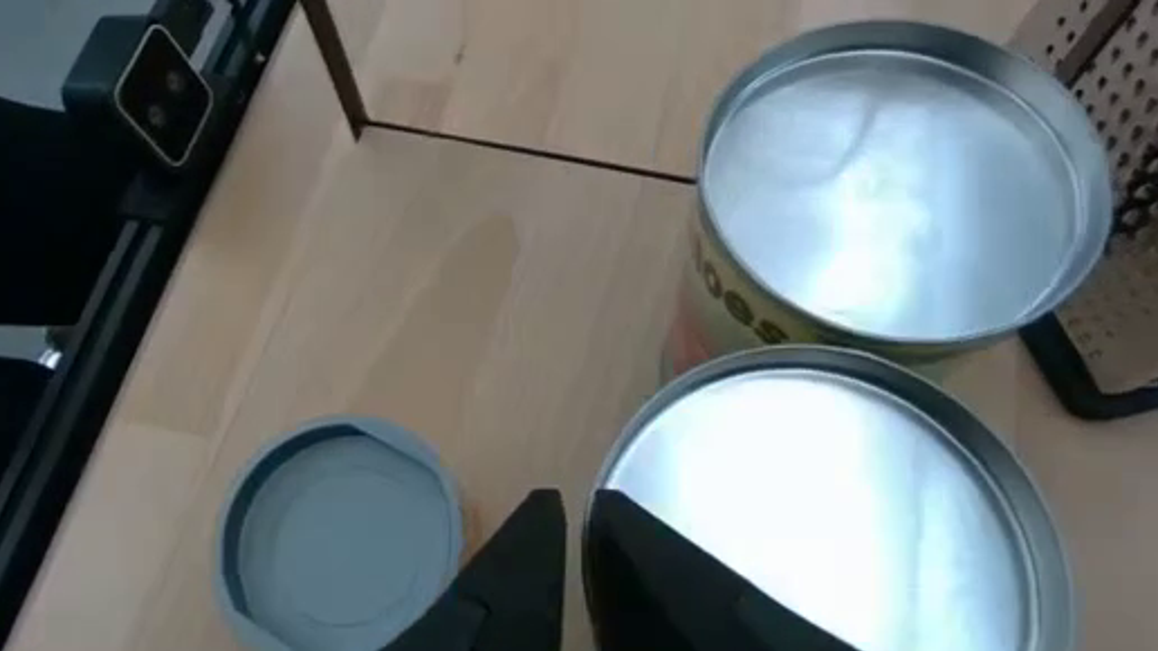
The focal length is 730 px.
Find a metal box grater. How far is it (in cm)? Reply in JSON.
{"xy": [1136, 52], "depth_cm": 19.9}
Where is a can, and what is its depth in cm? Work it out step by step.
Position in the image: (797, 456)
Edge pixels: (676, 380), (1073, 630)
Size in pixels = √((1073 − 676)² + (630 − 380)²) = 469 px
Real size ≈ 6.4 cm
Depth = focal length × real size ÷ size in pixels = 730 × 6.4 ÷ 469 = 10.0 cm
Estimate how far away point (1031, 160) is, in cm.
12.4
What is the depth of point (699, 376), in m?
0.11
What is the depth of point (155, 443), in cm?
28.3
